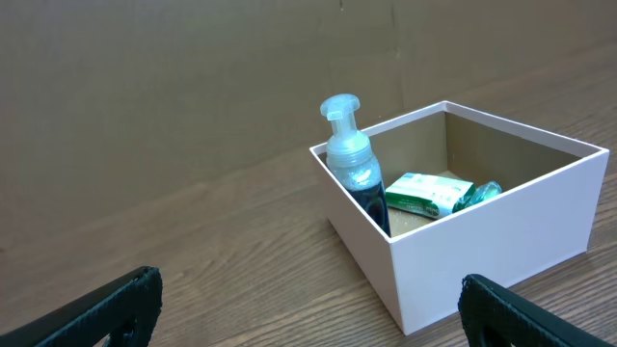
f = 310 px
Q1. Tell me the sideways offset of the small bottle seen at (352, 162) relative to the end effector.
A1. Best guess: 38 millimeters right.

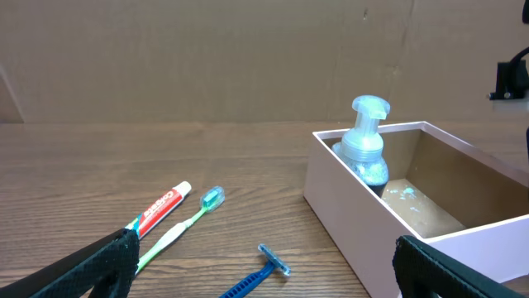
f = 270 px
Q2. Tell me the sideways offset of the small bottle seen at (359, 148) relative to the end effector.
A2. Best guess: 96 millimeters right.

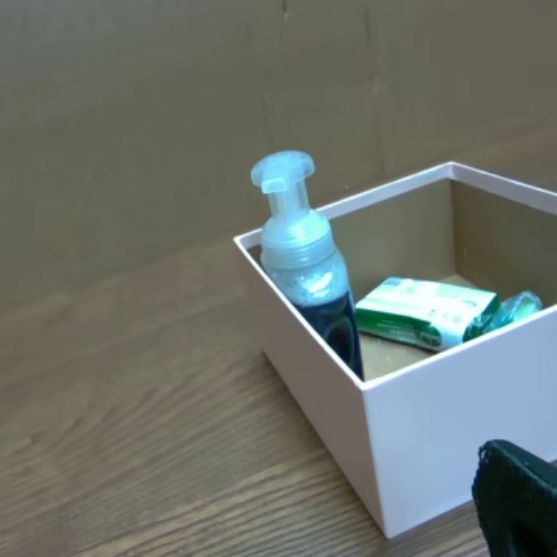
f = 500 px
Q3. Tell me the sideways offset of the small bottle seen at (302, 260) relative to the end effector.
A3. Best guess: 38 millimeters right.

